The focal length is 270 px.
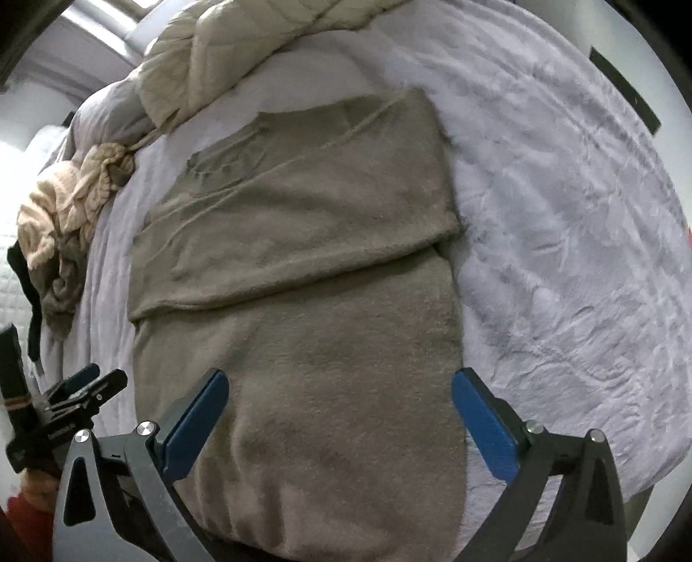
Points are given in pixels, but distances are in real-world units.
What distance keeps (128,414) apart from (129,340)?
0.122 metres

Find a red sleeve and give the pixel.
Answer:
(26, 528)

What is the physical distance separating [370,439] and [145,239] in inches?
15.51

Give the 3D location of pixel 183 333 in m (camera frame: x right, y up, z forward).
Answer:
(-0.172, -0.044, 0.252)

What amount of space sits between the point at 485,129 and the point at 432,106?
55 millimetres

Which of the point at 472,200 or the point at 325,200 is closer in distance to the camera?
the point at 472,200

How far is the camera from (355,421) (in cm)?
18.4

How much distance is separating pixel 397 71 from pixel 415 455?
362 millimetres

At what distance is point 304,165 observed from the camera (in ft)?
0.754

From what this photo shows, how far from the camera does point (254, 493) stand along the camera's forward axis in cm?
17.3

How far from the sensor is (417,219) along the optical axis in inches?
7.30

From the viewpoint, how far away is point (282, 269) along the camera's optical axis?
214 mm

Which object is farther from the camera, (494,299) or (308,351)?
(308,351)

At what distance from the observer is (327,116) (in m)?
0.234

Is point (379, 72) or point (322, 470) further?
point (379, 72)

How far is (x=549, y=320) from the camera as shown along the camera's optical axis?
136 mm

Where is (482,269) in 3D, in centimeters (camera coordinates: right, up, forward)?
(10.0, 1.7, 16.8)

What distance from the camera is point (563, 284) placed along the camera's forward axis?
0.442 feet
